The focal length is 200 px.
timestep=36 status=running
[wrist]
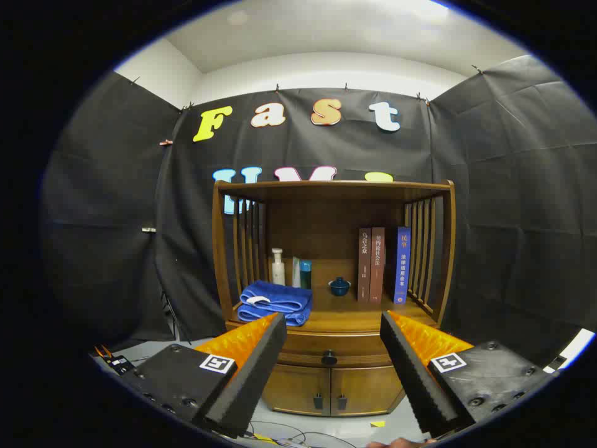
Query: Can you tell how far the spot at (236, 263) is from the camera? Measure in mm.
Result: Approx. 558 mm
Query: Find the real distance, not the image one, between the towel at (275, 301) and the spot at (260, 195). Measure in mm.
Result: Approx. 331 mm
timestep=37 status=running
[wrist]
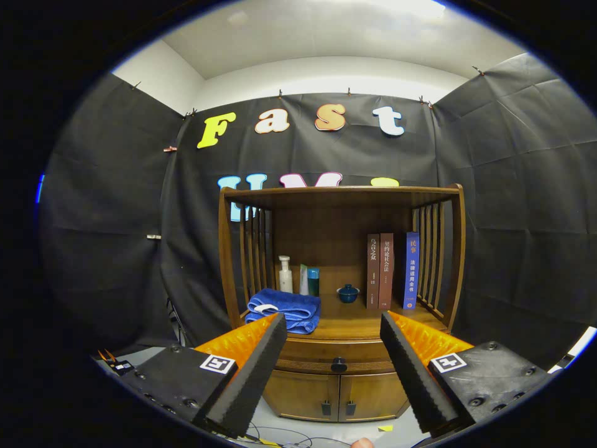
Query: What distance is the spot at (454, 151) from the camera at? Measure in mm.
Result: Approx. 892 mm
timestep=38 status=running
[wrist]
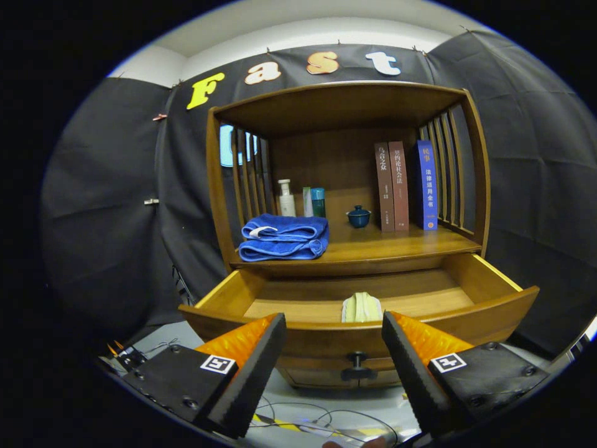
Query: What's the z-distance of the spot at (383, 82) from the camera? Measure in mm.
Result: Approx. 271 mm
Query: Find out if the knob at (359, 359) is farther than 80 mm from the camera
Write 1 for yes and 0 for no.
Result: 1
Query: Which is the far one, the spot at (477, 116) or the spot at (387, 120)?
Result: The spot at (387, 120)
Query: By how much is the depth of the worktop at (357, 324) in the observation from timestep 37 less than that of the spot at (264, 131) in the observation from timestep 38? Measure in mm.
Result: 103 mm
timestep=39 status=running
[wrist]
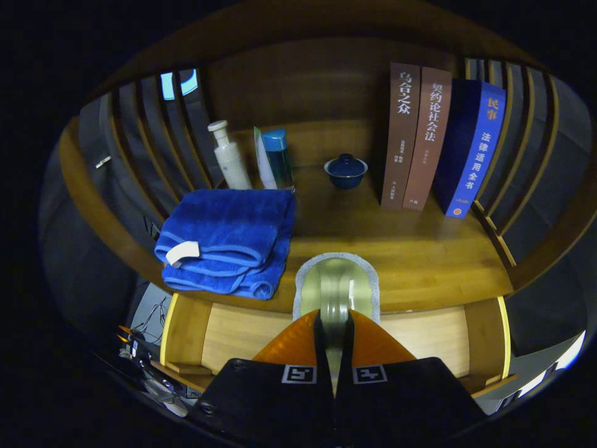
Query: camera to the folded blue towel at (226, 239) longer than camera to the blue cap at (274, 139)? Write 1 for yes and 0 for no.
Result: 0
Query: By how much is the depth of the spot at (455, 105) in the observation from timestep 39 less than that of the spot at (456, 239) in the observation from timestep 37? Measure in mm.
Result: 165 mm
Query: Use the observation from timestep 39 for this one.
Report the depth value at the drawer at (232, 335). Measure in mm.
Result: Approx. 304 mm
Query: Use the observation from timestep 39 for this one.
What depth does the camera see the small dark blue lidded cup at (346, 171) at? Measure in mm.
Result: Approx. 336 mm
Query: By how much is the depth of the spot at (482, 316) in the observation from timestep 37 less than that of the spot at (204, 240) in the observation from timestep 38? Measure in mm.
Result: 602 mm
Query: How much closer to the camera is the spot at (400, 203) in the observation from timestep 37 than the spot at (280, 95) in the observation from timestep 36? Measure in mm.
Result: 623 mm
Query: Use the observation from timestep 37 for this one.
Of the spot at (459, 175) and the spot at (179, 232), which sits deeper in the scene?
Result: The spot at (179, 232)
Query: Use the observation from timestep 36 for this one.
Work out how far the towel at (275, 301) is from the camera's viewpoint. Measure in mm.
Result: Approx. 486 mm
